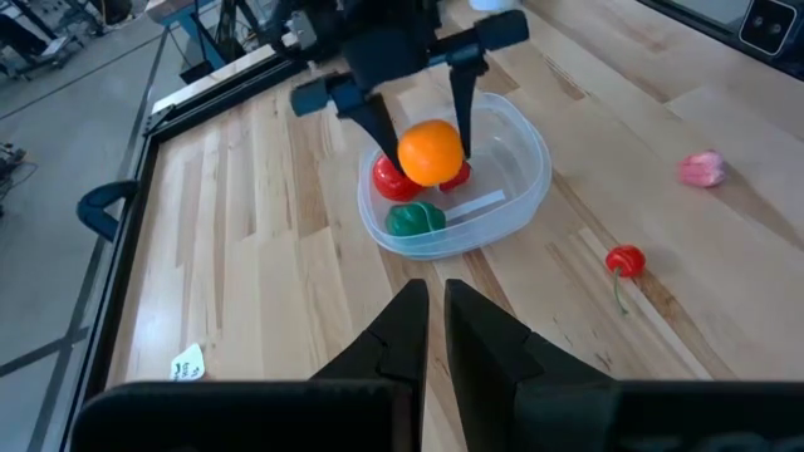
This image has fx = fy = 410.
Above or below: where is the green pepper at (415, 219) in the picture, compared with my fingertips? above
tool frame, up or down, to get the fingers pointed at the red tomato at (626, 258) down
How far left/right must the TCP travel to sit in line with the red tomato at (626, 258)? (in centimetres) right by 14.9 centimetres
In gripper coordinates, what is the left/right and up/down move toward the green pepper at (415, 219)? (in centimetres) left by 0.2 centimetres / down by 5.8 centimetres
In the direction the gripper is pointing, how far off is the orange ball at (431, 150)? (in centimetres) ~21.8 centimetres
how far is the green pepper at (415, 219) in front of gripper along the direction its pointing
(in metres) ~0.242 metres
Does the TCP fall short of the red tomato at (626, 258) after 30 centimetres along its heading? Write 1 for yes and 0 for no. 0
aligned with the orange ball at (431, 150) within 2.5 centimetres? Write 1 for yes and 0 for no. 1
